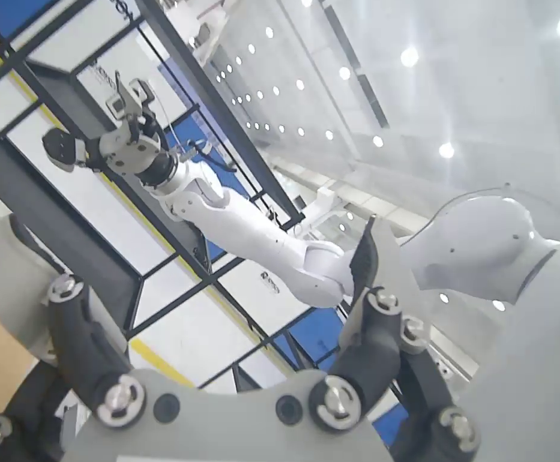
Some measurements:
The scene depth at the point at (430,173) is 5.5 meters.
In the comparison between the point at (532,93) and the point at (115,207), the closer to the camera is the point at (115,207).
Depth-wise, of the point at (184,204) and the point at (183,314), the nearer is the point at (184,204).
The point at (472,45) has a depth from the camera of 4.2 meters.
